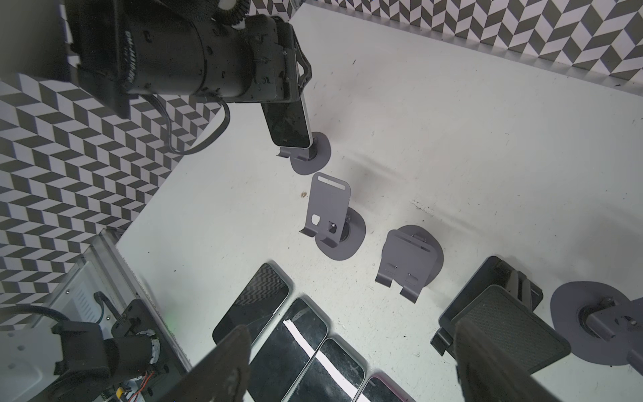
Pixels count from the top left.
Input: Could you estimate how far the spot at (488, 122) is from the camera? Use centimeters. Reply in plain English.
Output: Approximately 35.9 centimetres.
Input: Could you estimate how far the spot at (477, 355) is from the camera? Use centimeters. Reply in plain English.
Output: Approximately 7.7 centimetres.
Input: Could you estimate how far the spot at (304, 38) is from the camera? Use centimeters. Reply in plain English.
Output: Approximately 53.6 centimetres.
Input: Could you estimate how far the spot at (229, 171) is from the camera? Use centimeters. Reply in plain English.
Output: Approximately 47.0 centimetres.
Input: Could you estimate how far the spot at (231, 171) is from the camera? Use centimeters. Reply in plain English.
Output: Approximately 46.8 centimetres.
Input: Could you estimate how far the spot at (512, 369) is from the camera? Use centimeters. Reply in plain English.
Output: Approximately 6.5 centimetres.
